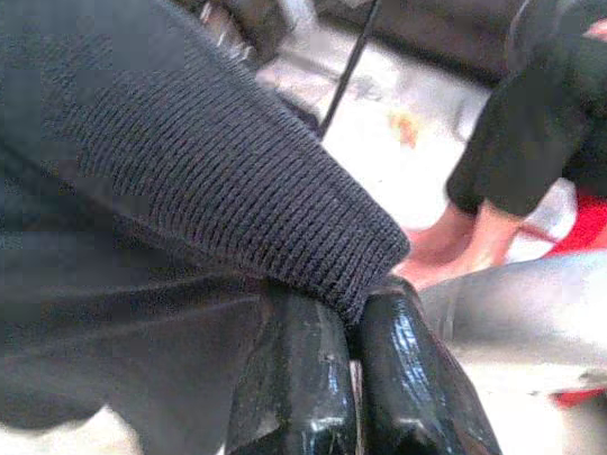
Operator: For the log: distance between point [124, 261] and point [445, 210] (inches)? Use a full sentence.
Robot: The 3D distance between point [124, 261] and point [445, 210] comes to 38.0 inches.
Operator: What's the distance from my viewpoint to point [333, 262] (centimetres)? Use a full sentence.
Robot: Seen from the camera, point [333, 262] lies at a depth of 7.3 centimetres.
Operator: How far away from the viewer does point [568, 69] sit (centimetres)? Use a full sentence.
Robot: Looking through the camera, point [568, 69] is about 70.6 centimetres away.
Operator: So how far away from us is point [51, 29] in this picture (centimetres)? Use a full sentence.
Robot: From the viewpoint of this photo, point [51, 29] is 9.7 centimetres away.
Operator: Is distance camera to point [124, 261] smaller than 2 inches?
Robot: No.
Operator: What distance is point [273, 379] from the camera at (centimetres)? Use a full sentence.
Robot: The estimated depth of point [273, 379] from the camera is 6.2 centimetres.
